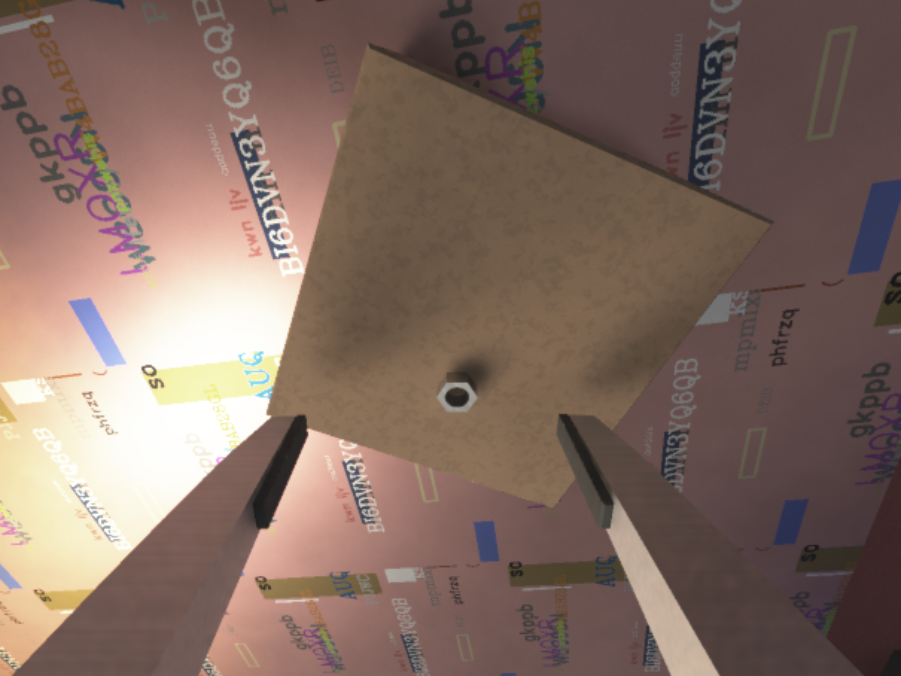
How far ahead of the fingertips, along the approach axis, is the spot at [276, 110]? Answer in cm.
6.5 cm
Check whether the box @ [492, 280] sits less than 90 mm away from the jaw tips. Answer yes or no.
yes
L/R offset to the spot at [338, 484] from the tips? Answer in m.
0.047 m to the left
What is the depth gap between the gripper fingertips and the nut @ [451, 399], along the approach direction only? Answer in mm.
8 mm
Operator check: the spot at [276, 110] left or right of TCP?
left
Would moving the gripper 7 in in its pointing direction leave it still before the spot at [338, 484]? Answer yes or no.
no
